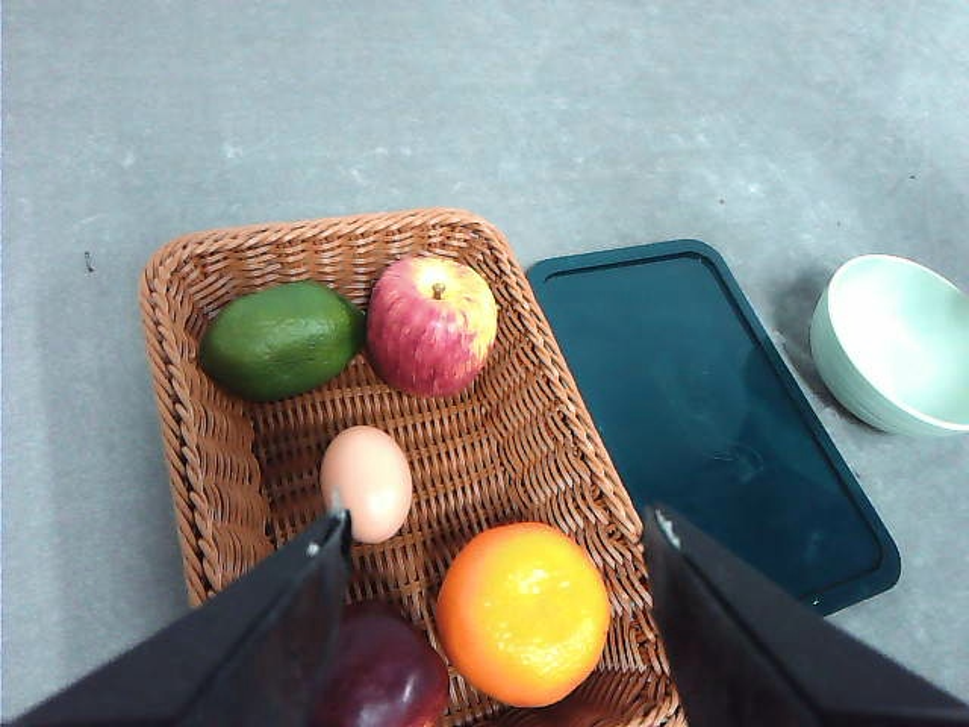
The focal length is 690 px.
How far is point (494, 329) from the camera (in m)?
0.373
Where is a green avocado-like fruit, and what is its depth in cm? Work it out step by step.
Position in the image: (288, 336)
Opposite edges: (202, 365), (364, 316)
Apparent size = √((364 − 202)² + (365 − 316)²) = 169 px
Real size ≈ 8.5 cm
Distance = focal length × real size ÷ apparent size = 690 × 8.5 ÷ 169 = 34.7 cm
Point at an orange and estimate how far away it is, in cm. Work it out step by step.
Position in the image: (523, 599)
Opposite edges: (461, 551), (586, 676)
Apparent size = √((586 − 461)² + (676 − 551)²) = 177 px
Real size ≈ 7.5 cm
Distance = focal length × real size ÷ apparent size = 690 × 7.5 ÷ 177 = 29.2 cm
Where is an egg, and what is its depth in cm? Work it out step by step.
Position in the image: (365, 468)
Opposite edges: (334, 439), (402, 523)
Apparent size = √((402 − 334)² + (523 − 439)²) = 108 px
Real size ≈ 5.3 cm
Distance = focal length × real size ÷ apparent size = 690 × 5.3 ÷ 108 = 33.9 cm
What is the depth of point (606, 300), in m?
0.485
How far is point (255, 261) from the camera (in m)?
0.375
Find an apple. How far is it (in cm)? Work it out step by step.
Position in the image: (432, 317)
Opposite edges: (427, 396), (436, 258)
Apparent size = √((436 − 427)² + (396 − 258)²) = 138 px
Real size ≈ 7.5 cm
Distance = focal length × real size ÷ apparent size = 690 × 7.5 ÷ 138 = 37.5 cm
